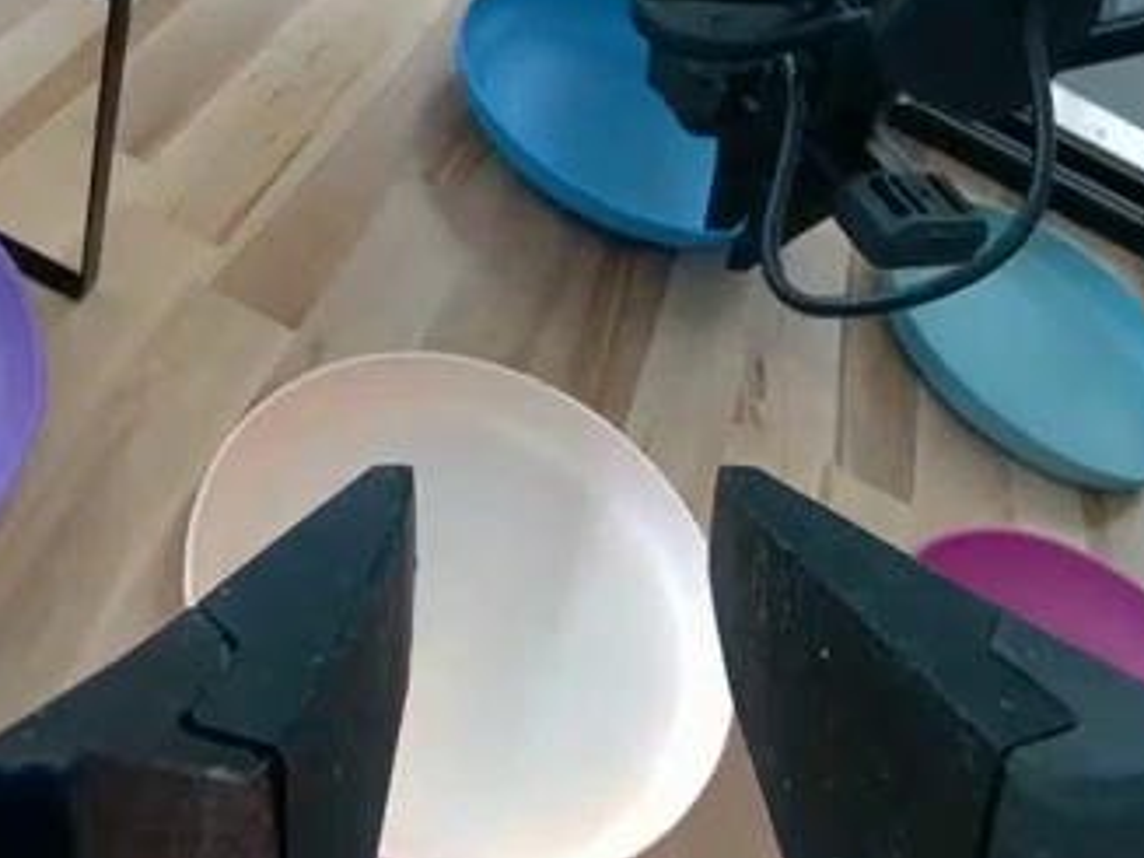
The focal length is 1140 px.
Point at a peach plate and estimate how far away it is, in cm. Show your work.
Pixel: (470, 607)
Edges: (306, 376), (654, 846)
Size in pixels = √((654 - 306)² + (846 - 376)²) = 585 px
Real size ≈ 18.9 cm
Distance = focal length × real size / size in pixels = 1140 × 18.9 / 585 = 36.8 cm
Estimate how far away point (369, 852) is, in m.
0.083
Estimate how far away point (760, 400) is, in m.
0.505
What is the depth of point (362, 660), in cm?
7.5
